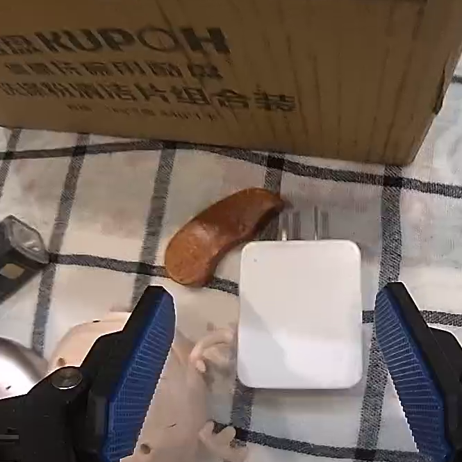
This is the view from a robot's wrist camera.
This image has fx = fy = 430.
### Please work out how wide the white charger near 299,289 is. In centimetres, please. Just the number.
4.3

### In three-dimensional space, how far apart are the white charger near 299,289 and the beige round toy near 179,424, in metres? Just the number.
0.064

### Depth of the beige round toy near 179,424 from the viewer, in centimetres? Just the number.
12.7

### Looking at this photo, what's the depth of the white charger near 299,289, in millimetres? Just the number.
148

